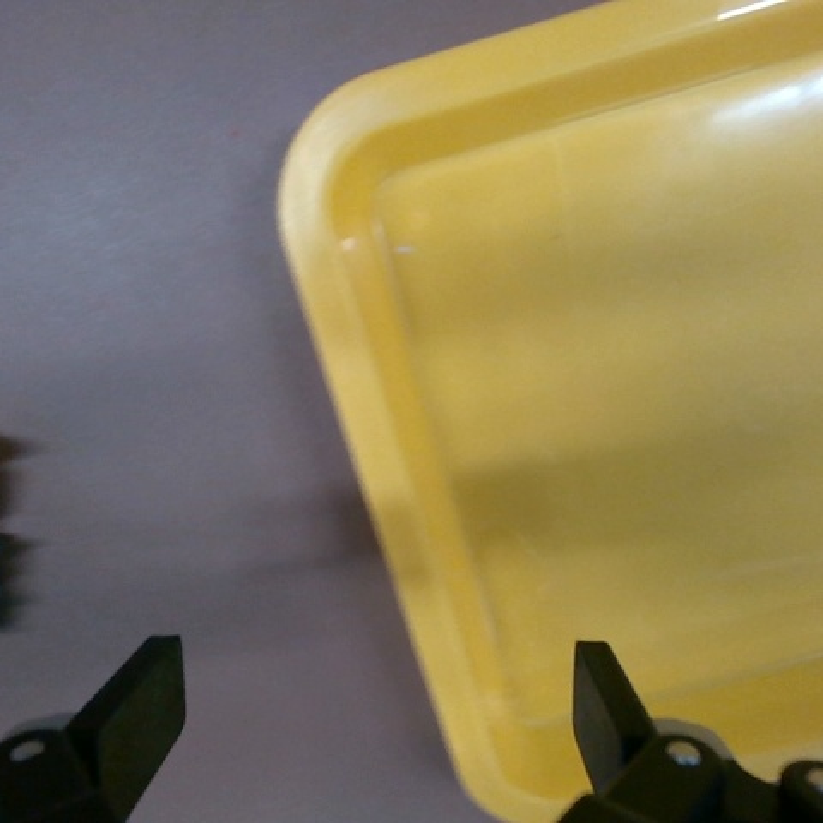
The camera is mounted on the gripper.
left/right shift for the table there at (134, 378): left by 9.0 cm
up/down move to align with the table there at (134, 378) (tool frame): up by 6.4 cm
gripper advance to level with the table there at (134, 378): 7.1 cm
